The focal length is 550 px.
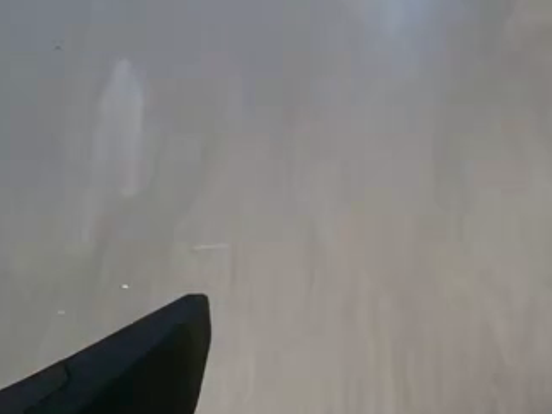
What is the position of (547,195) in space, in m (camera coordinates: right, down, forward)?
(0.110, -0.005, 0.216)

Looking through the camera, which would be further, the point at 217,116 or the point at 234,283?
the point at 217,116

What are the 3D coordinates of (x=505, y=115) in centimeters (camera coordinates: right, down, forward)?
(10.3, -4.1, 24.2)

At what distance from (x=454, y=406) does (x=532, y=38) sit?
0.632 ft

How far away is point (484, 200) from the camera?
0.712 feet

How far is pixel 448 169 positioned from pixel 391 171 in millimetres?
24

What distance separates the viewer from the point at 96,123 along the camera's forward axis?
0.847 feet

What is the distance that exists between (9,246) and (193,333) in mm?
154

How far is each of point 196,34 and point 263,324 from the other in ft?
0.544

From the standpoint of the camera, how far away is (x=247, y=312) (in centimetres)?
19.7

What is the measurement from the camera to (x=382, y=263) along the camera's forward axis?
204 mm

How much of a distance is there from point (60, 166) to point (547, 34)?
0.792 feet

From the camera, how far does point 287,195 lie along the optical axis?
0.226 meters

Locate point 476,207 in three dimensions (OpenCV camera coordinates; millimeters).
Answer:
(80, 0, 216)

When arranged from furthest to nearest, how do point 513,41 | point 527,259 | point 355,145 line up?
point 513,41 → point 355,145 → point 527,259

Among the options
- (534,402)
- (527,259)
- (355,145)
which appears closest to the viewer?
(534,402)

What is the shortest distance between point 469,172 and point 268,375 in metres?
0.117

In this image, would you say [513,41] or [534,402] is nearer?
[534,402]

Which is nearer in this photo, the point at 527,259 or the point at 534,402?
the point at 534,402

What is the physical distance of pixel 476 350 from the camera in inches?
7.16

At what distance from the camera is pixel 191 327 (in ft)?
0.316

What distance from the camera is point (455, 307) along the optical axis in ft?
0.629

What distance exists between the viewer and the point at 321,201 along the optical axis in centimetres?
22.3
